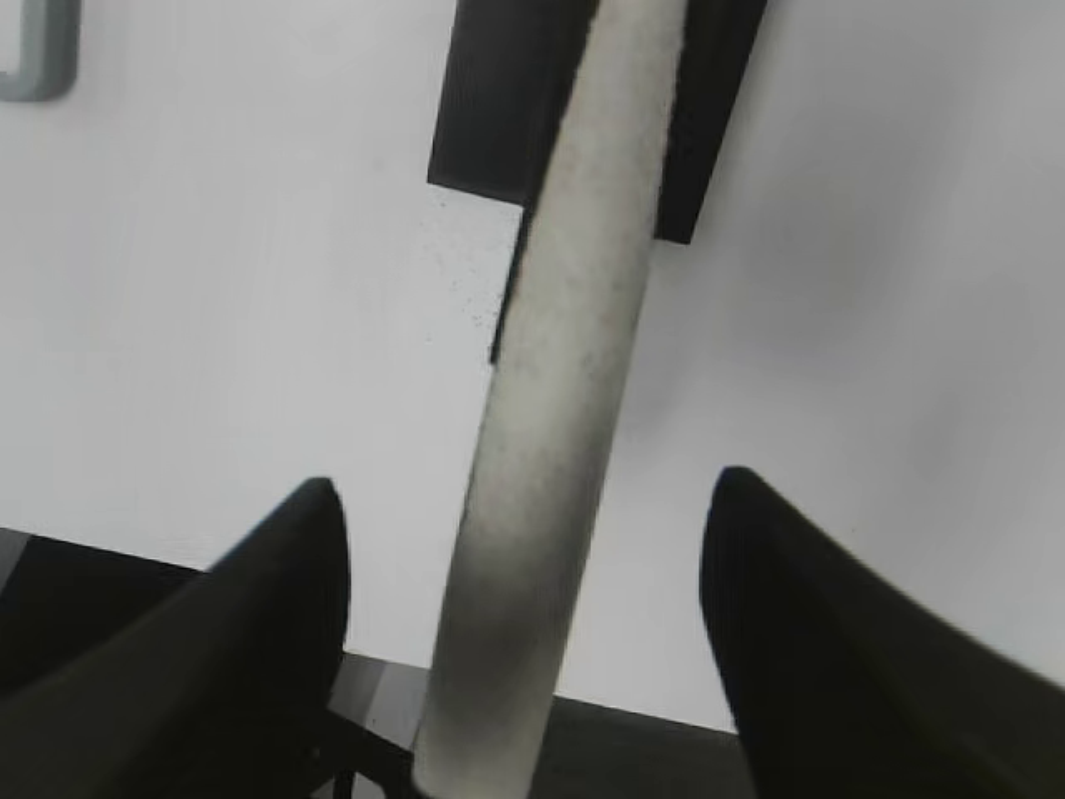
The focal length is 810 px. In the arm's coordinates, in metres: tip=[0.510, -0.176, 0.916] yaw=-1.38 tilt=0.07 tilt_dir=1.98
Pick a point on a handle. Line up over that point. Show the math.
Handle: pixel (556, 333)
Spot straight below the gripper: (528, 540)
Error right in the picture ≈ 0.004 m
Error up in the picture ≈ 0.036 m
Picture right, in the arm's axes = (cos(yaw), sin(yaw)) = (cos(-1.38), sin(-1.38)) = (0.190, -0.982)
Picture up, in the arm's axes = (-sin(yaw), cos(yaw)) = (0.982, 0.190)
Move = error right * picture right + error up * picture up = 0.004 * (0.190, -0.982) + 0.036 * (0.982, 0.190) = (0.036, 0.003) m
Target = tip + move = (0.510, -0.176) + (0.036, 0.003) = (0.546, -0.173) m
Distance to move = sqrt(0.036^2 + 0.003^2) = 0.036 m
Lined up before moving (within 0.02 m)? 0.036 >= 0.02, so no
